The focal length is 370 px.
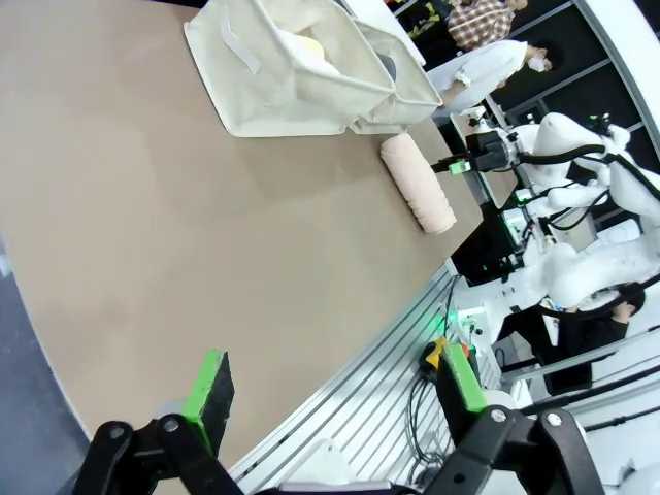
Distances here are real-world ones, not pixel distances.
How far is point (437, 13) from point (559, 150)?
11.291ft

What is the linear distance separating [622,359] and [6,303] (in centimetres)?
342.8

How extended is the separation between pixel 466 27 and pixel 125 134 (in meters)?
3.12

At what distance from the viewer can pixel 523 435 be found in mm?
91

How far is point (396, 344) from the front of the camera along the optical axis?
0.81 m

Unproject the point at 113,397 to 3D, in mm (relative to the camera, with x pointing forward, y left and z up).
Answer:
(253, 174, -116)

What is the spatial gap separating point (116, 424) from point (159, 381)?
0.22 metres

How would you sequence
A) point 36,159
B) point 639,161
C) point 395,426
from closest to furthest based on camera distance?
point 36,159, point 395,426, point 639,161

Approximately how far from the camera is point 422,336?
899 millimetres

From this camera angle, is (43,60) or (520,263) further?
(520,263)

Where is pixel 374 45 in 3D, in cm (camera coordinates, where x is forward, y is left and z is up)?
(79.4, -11.1, 49.7)

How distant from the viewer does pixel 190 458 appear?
0.08 metres

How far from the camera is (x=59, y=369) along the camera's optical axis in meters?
0.23

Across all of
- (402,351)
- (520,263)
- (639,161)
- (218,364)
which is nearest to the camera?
(218,364)

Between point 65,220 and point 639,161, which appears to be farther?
point 639,161

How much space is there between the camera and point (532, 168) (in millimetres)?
744

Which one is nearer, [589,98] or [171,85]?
[171,85]

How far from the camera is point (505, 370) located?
2705 millimetres

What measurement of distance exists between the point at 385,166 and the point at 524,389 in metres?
1.03

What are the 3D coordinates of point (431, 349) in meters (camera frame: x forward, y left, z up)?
(0.874, -0.253, -0.233)

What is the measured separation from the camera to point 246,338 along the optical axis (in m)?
0.37

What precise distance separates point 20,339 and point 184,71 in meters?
0.38

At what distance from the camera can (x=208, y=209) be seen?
1.292ft
